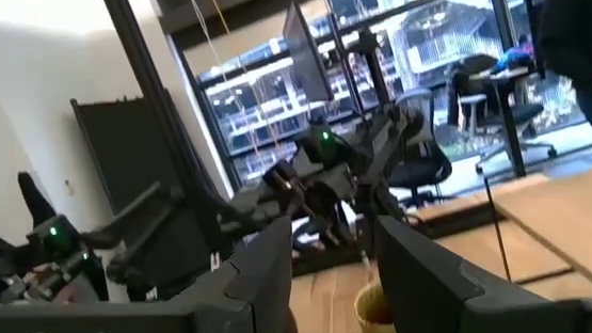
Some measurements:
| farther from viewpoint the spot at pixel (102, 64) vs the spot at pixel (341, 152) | the spot at pixel (102, 64) |
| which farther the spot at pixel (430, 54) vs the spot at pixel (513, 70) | the spot at pixel (430, 54) |
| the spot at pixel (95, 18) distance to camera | 11 ft |
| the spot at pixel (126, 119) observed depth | 10 ft |
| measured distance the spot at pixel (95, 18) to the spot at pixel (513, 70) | 12 ft |
